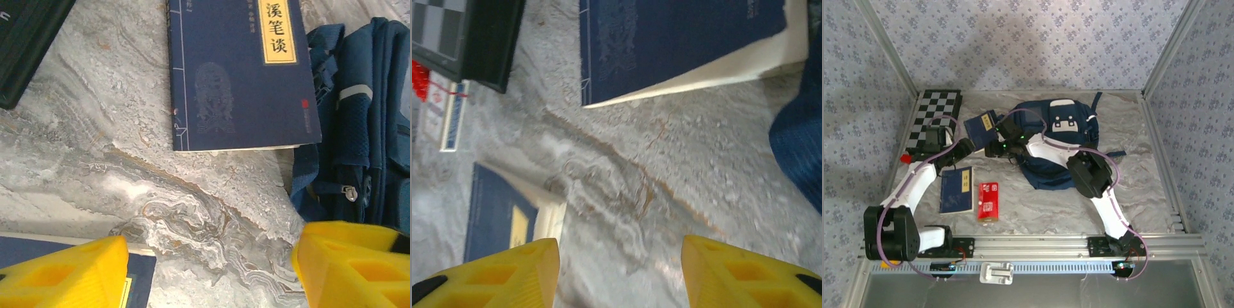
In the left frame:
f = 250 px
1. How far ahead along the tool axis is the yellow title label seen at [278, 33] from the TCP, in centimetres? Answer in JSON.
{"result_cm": 19.9}
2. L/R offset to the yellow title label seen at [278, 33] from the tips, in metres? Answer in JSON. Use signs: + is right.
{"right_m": 0.064}
